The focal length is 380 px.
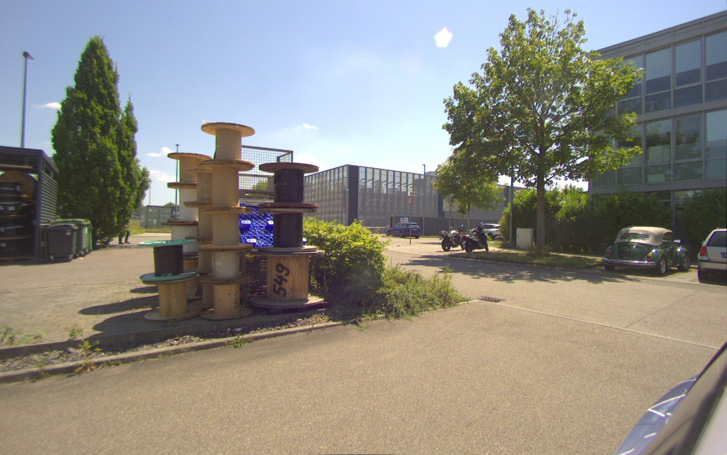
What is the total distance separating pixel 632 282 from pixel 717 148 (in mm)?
13609

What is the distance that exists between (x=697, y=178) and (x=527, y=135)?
10.3 m

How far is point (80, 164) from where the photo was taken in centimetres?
1622

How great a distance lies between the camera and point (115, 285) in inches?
318

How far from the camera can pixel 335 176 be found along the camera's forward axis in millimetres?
53790

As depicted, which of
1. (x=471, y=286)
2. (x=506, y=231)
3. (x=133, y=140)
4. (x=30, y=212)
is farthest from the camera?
(x=506, y=231)

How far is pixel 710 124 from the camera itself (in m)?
18.0

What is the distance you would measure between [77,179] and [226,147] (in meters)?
14.3

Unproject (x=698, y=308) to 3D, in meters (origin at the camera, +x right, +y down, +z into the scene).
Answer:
(6.41, 1.54, 7.10)

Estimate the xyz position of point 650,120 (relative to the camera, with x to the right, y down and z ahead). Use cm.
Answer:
(1536, -522, 1977)

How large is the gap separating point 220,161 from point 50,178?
40.5ft

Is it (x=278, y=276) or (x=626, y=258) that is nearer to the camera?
(x=278, y=276)

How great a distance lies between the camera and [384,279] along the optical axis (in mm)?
6589

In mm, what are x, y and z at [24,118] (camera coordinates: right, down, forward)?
(-14631, -4421, 16466)

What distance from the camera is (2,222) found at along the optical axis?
39.4 feet

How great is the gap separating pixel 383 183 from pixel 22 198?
43894mm

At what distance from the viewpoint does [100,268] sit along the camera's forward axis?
10767 millimetres

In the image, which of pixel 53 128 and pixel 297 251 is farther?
pixel 53 128

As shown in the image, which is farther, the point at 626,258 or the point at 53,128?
the point at 53,128

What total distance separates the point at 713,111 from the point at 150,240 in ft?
79.1

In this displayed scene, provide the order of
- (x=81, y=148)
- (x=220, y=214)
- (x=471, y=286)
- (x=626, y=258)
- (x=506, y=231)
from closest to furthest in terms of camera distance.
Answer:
(x=220, y=214)
(x=471, y=286)
(x=626, y=258)
(x=81, y=148)
(x=506, y=231)

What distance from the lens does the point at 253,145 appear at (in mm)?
7461

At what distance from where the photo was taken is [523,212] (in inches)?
800
